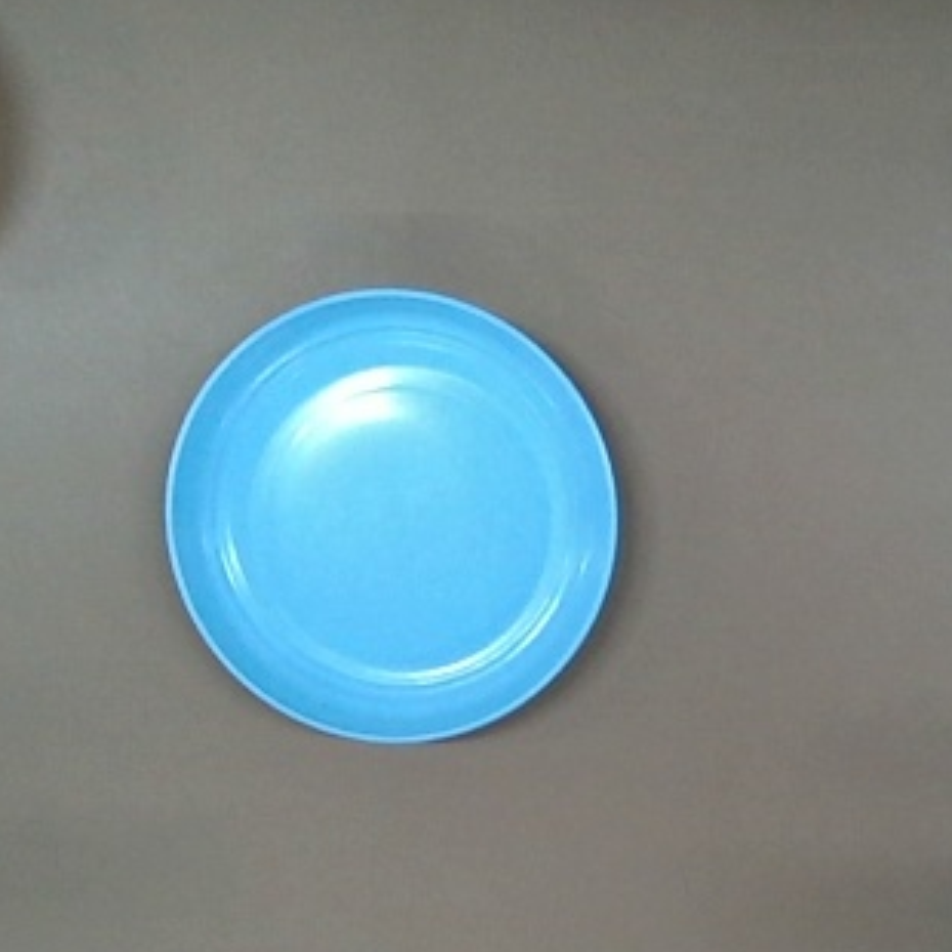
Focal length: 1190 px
How much is the width of the blue plate near (394, 483)? (in centimeters) Use a full sentence.
The width across the blue plate near (394, 483) works out to 19.9 centimetres.
